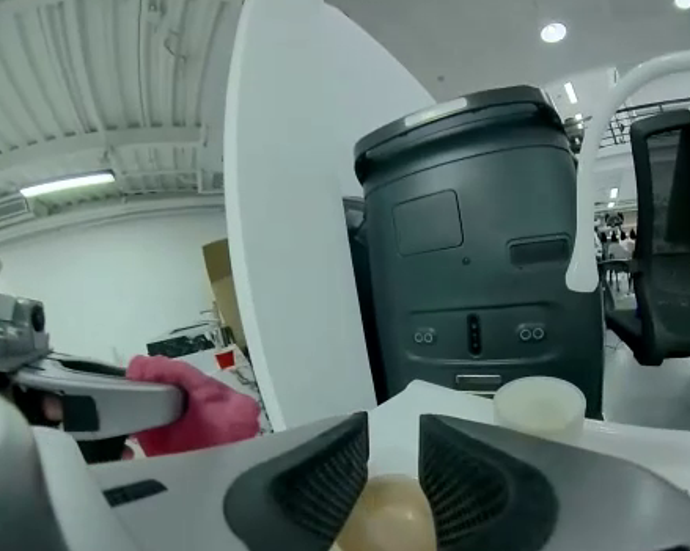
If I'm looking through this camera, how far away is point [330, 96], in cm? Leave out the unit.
59.3
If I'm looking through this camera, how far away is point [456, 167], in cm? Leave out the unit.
45.2
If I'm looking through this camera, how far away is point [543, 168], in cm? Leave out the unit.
35.7
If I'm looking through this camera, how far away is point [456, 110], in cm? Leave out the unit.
38.9
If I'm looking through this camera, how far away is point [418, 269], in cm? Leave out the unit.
52.0
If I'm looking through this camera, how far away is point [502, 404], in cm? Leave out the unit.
16.5
